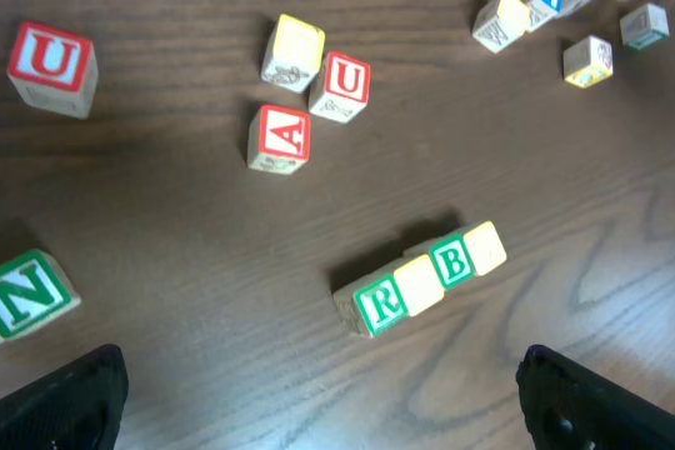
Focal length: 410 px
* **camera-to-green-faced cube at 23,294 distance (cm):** 17
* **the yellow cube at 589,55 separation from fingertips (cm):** 41
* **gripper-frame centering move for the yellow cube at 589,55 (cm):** right 25, then up 5
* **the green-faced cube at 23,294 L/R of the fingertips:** left
